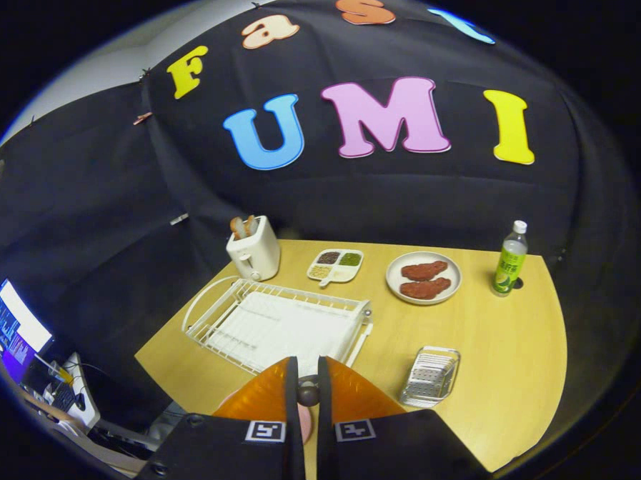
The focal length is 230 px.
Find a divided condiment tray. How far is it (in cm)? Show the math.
Pixel: (335, 266)
Endpoints: (309, 267), (359, 267)
Size in the image = 359 - 309 = 50 px
Physical size ~ 15.8 cm
Depth = focal length * physical size / size in the image = 230 * 15.8 / 50 = 72.7 cm
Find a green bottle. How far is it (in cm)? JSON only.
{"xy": [511, 260], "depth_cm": 37.7}
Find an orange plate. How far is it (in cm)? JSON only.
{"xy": [261, 398], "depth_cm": 9.1}
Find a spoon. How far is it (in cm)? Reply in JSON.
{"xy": [307, 393], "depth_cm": 10.4}
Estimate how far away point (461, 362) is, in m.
0.349
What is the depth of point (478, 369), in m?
0.320
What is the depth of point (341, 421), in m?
0.072
